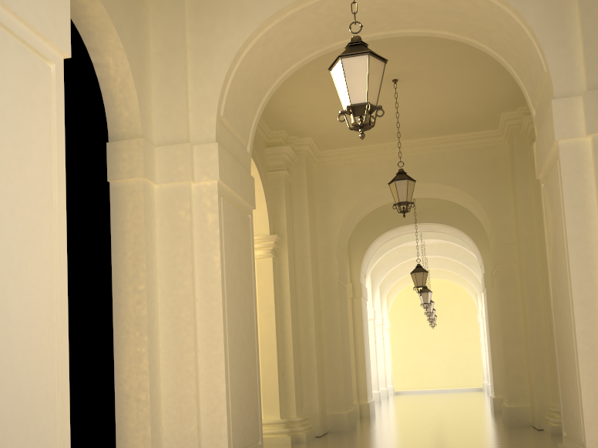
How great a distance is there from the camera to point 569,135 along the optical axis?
688 centimetres

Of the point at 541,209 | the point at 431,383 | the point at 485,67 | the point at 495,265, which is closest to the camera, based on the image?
the point at 485,67

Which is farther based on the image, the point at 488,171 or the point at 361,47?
the point at 488,171

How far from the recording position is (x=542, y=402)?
1331 centimetres

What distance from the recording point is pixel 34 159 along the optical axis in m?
4.17

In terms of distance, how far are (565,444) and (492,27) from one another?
4.84 metres

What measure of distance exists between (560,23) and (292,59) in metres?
3.27

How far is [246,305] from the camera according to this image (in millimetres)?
8220

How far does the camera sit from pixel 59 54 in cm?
463

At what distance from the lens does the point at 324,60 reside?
38.6ft

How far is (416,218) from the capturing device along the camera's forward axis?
2020 centimetres

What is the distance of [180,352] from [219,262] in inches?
42.2

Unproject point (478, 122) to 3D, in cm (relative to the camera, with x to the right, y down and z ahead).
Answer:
(388, -217, 1501)

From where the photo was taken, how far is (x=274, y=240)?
13.9 metres

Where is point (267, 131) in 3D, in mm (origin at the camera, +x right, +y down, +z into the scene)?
(-676, -1938, 14630)

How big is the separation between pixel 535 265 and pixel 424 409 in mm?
9539

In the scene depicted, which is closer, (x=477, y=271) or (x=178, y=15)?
(x=178, y=15)

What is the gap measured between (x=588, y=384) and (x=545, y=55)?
131 inches

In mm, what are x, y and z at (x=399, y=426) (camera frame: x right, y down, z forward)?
(2433, 4867, 15841)

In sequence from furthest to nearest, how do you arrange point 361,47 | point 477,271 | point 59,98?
point 477,271 > point 361,47 > point 59,98

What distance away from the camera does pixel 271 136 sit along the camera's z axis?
14.9m

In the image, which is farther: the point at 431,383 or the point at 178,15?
the point at 431,383

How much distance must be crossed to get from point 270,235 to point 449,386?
2944 centimetres
